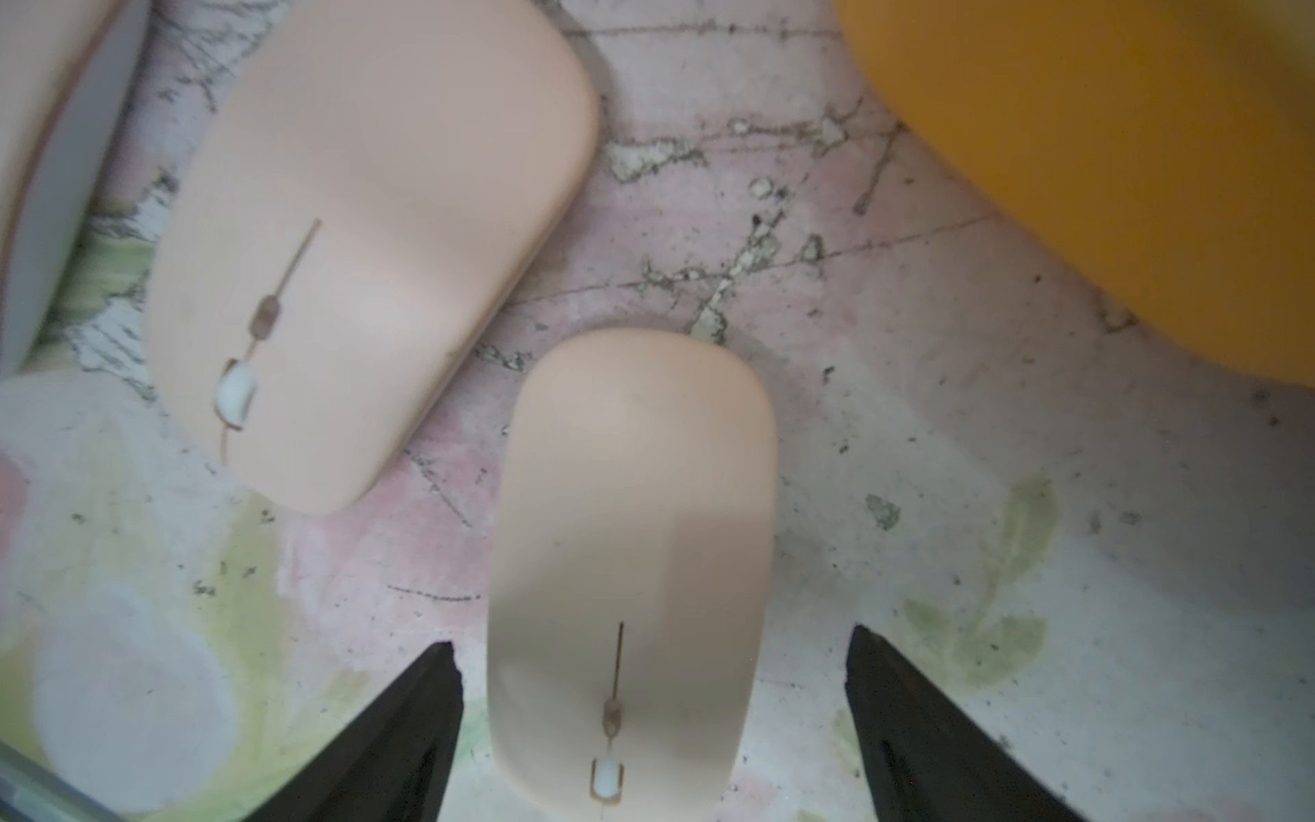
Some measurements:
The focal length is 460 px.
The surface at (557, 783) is 21 mm above the tabletop.
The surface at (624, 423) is 18 mm above the tabletop.
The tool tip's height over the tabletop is 21 mm.
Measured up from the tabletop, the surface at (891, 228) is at 0 mm.
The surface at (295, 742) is 0 mm above the tabletop.
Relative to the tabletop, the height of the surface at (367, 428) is 21 mm.
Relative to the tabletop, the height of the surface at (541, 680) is 24 mm.
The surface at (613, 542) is 23 mm above the tabletop.
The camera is 105 mm above the tabletop.
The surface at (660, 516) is 22 mm above the tabletop.
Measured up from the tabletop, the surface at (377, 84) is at 20 mm.
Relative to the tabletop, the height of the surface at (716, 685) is 24 mm.
